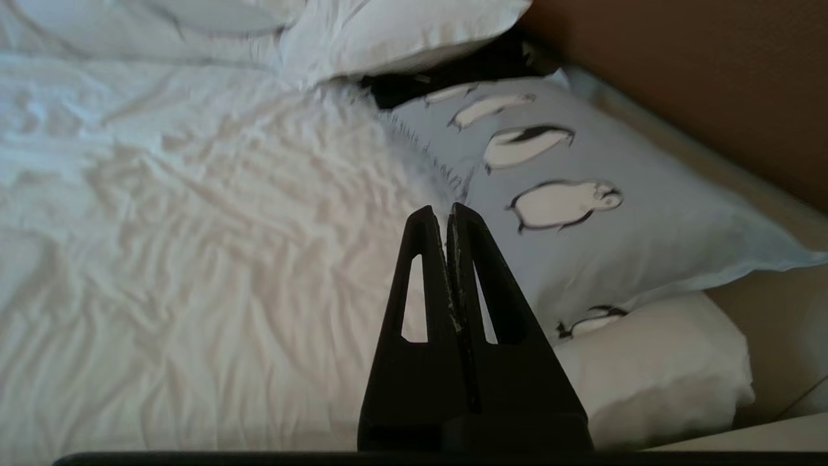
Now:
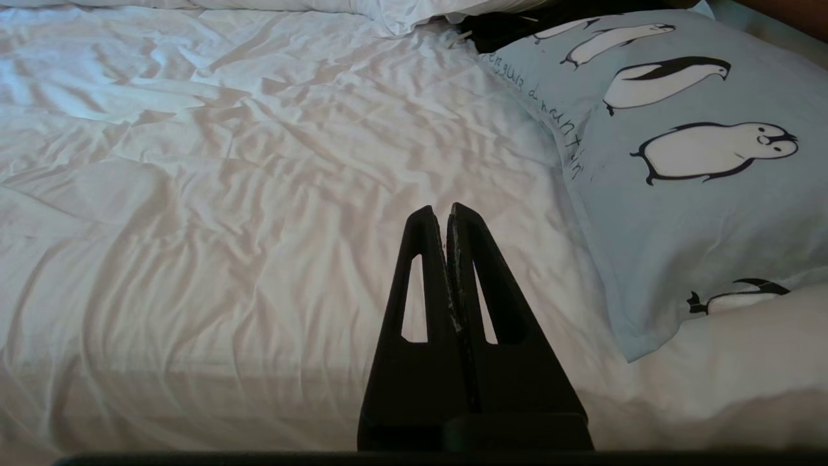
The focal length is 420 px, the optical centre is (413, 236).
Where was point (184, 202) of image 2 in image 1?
[77, 271]
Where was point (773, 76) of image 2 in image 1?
[604, 142]
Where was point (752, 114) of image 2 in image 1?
[593, 172]
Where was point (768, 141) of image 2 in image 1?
[601, 196]
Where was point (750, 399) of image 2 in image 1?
[613, 404]
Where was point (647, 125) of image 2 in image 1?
[516, 182]
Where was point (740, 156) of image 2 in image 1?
[583, 209]
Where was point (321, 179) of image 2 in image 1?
[230, 238]
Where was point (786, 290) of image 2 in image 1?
[626, 312]
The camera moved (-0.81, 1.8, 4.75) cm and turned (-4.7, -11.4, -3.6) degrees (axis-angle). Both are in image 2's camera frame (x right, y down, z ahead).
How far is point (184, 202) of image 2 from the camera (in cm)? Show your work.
In image 1: (77, 271)
Lens distortion: small
Without the rotation = (77, 271) rotated by (4.7, 11.4, 3.6) degrees = (197, 218)
Shift in y = 218 - 202 = 16 px
Pixels from centre = 218 - 236 = -18 px
Depth = (focal length * move down - pixels from centre * move ahead) / shift = (420 * 1.8 - (-18) * 4.75) / 16 = (756 - (-85.5)) / 16 = 841.5 / 16 = 52.6 cm
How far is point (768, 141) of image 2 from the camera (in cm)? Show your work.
In image 1: (601, 196)
Lens distortion: small
Without the rotation = (601, 196) rotated by (4.7, 11.4, 3.6) degrees = (719, 170)
Shift in x = 719 - 768 = -49 px
Pixels from centre = 719 - 413 = 306 px
Depth = (focal length * move right - pixels from centre * move ahead) / shift = (420 * (-0.81) - 306 * 4.75) / (-49) = (-340.2 - 1453.5) / (-49) = -1793.7 / (-49) = 36.6 cm
